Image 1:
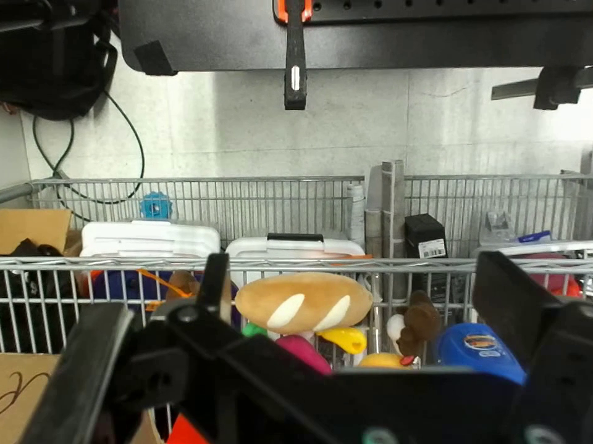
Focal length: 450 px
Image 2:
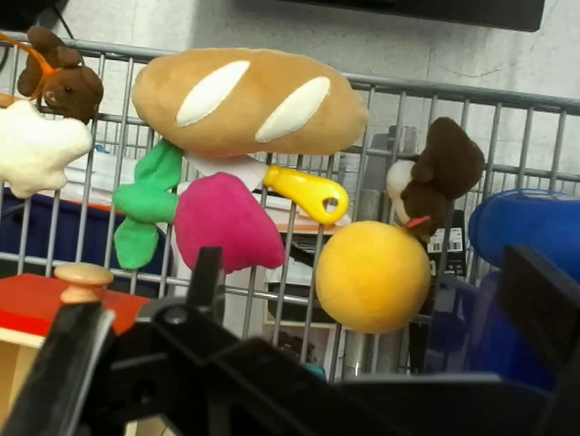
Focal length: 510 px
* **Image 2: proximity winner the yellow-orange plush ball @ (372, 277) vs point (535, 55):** the yellow-orange plush ball @ (372, 277)
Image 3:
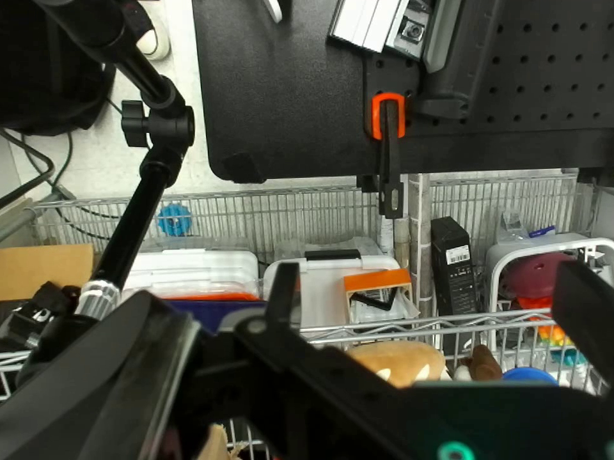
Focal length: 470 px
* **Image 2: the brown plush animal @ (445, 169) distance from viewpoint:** 294 mm
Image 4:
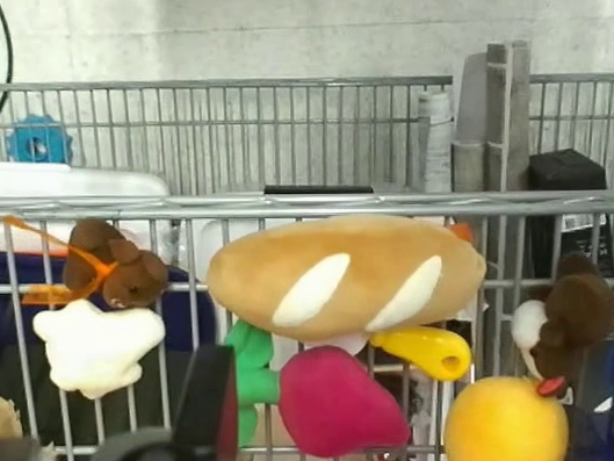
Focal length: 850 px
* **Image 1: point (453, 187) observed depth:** 1113 mm
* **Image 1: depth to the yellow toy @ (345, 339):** 499 mm
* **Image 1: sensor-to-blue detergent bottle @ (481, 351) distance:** 452 mm
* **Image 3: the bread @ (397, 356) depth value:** 514 mm
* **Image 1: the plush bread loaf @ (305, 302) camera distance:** 449 mm
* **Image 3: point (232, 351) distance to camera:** 117 mm
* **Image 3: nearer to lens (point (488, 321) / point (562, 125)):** point (562, 125)
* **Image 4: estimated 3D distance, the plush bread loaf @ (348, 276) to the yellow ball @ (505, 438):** 122 mm
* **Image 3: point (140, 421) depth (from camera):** 89 mm
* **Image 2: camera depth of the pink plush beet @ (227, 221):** 298 mm
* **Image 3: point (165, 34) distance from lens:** 1049 mm
